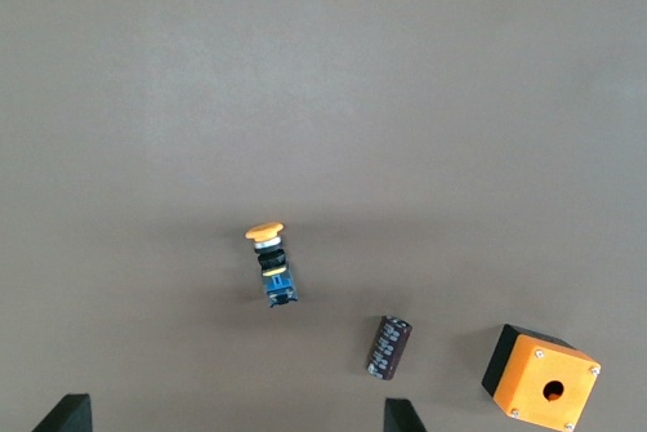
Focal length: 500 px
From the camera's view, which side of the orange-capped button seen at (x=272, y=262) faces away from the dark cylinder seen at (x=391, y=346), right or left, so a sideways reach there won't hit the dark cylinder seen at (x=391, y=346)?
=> left
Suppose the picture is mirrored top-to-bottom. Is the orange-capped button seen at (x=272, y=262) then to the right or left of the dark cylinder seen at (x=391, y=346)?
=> left
